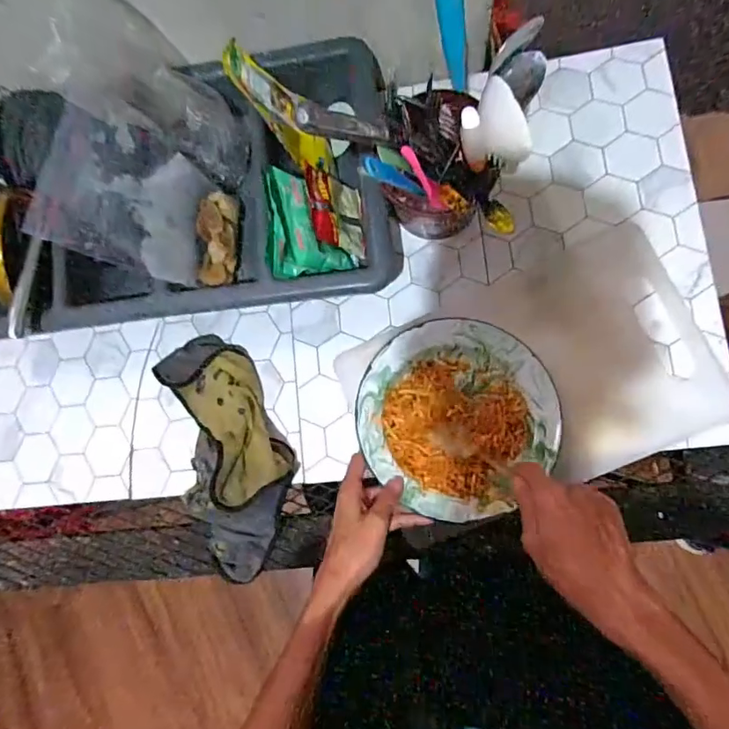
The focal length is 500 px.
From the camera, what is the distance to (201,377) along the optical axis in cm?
60.9

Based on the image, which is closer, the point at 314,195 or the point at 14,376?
the point at 314,195

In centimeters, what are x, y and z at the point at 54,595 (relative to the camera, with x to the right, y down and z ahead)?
(-39.6, 29.5, 63.2)

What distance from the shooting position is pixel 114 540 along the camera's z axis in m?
0.627

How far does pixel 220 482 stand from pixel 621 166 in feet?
1.965

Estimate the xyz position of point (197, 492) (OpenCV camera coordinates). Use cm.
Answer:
(-19.2, 14.7, 57.0)

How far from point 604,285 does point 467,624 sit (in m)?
0.396

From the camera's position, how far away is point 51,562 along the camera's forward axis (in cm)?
63.6

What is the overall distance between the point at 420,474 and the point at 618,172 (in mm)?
430

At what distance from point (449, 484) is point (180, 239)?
15.80 inches

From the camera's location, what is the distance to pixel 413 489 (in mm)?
520

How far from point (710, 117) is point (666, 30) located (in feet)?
0.899

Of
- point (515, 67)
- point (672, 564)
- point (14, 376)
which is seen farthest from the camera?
point (672, 564)

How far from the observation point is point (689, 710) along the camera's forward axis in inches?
12.17

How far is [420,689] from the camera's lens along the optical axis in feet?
1.368

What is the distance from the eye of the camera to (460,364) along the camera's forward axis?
566 millimetres

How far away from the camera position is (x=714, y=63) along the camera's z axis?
1.345 m

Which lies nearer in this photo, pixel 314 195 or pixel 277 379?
pixel 314 195

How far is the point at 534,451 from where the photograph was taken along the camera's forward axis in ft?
1.763

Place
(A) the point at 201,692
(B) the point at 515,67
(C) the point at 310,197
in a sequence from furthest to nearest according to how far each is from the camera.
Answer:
(A) the point at 201,692 → (C) the point at 310,197 → (B) the point at 515,67

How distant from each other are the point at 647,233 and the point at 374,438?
15.73 inches

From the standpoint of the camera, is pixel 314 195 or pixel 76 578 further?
pixel 76 578

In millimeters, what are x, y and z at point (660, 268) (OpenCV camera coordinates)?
(339, -109, 568)
